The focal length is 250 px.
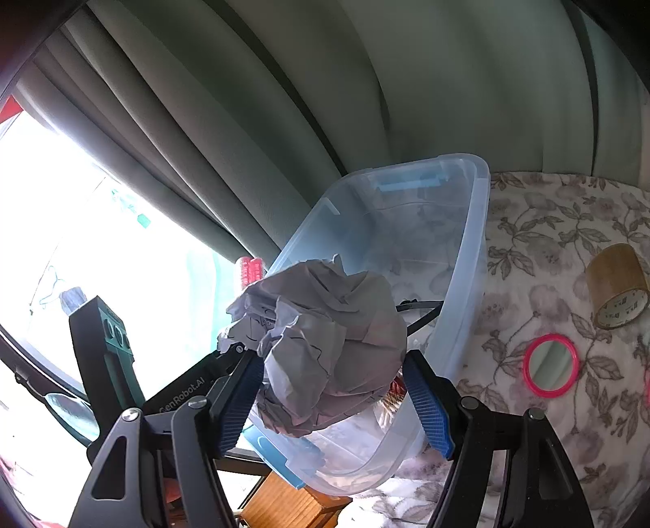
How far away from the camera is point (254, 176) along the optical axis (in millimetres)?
270

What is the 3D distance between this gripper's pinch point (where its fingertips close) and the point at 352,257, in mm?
220

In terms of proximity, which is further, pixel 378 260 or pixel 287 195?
pixel 378 260

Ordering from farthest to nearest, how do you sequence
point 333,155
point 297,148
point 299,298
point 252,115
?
point 333,155 > point 297,148 > point 252,115 > point 299,298

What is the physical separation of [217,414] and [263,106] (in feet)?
1.286

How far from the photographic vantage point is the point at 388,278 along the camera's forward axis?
39.0 centimetres

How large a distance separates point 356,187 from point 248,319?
237mm

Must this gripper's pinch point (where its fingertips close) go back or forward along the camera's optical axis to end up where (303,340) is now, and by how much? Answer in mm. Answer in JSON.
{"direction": "back", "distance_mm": 24}

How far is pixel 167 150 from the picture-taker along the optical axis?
0.671 ft

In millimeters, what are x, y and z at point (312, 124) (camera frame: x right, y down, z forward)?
(-30, -288, 382)

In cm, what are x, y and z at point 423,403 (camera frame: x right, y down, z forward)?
(3.8, 4.8, 8.7)

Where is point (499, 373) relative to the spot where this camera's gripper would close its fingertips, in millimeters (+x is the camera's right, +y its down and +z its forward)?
(183, 59, 82)

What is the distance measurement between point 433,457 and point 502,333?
159 mm

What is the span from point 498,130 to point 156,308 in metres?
1.475

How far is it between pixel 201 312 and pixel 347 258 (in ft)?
2.940

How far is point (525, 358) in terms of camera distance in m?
0.200

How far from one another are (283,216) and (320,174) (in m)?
0.142

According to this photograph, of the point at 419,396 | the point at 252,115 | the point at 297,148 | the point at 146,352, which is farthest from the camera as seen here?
the point at 146,352

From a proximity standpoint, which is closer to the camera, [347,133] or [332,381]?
[332,381]

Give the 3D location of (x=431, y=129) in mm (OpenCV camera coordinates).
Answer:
(180, -272, 350)

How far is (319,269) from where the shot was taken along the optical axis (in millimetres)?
125

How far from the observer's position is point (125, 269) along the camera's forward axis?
944mm

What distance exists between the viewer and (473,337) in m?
0.255

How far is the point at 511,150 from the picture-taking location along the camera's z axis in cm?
30.4

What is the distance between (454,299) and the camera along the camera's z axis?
158 mm

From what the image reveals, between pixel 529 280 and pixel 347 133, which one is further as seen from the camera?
pixel 347 133

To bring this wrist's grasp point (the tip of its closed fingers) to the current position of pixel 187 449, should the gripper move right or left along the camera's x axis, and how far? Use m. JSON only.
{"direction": "left", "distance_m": 0.041}
